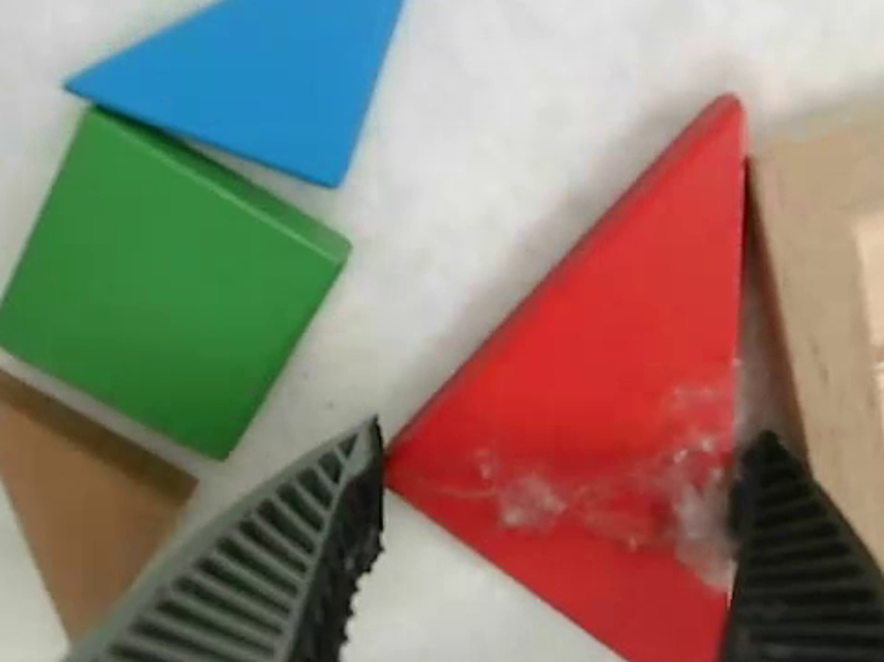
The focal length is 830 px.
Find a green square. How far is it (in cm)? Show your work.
Position in the image: (167, 285)
Opposite edges: (38, 218), (289, 352)
Span in the image = √((289 − 38)² + (352 − 218)²) = 285 px
True span ≈ 3.4 cm
Distance = focal length × true span ÷ span in the image = 830 × 3.4 ÷ 285 = 9.9 cm
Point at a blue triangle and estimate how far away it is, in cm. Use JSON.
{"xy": [265, 76], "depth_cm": 9.4}
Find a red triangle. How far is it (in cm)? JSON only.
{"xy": [550, 455], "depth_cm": 11.5}
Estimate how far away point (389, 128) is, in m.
0.104
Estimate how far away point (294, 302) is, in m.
0.103
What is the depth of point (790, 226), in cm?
10.3
